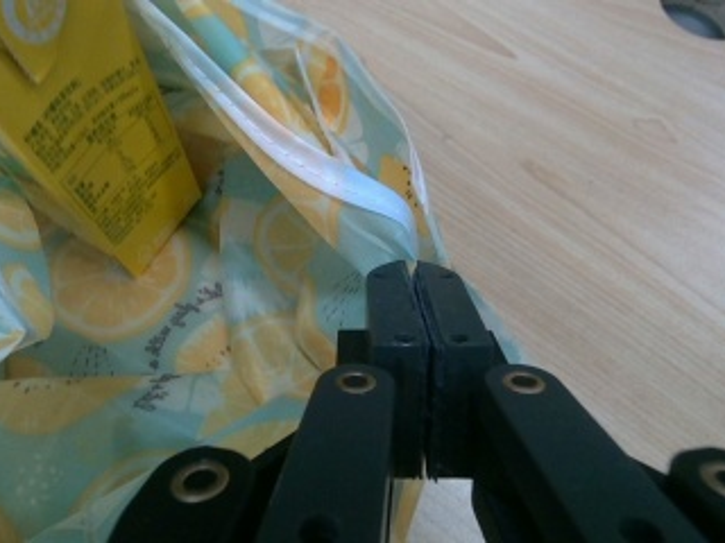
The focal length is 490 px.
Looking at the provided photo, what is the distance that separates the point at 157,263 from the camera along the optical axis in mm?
181

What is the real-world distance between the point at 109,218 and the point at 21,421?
2.62 inches

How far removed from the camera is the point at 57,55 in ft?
0.355

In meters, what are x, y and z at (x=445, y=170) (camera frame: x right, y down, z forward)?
(0.035, -0.043, 0.208)

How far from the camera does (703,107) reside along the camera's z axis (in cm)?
23.2

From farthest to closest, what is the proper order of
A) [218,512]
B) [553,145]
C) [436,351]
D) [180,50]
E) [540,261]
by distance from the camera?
[553,145], [540,261], [180,50], [436,351], [218,512]

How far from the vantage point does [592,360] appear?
0.178m

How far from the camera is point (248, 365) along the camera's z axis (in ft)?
0.557

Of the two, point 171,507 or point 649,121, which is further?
point 649,121

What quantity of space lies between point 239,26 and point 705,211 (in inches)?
7.84

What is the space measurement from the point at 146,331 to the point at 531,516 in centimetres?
15.0

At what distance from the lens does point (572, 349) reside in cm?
17.9

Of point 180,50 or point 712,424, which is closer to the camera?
point 180,50

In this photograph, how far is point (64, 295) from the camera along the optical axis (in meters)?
0.174

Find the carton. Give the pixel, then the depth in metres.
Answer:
(57,125), 0.117 metres

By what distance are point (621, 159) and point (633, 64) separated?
6.1 cm

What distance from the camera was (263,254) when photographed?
179 millimetres

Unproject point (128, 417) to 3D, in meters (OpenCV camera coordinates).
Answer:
(-0.077, 0.048, 0.161)
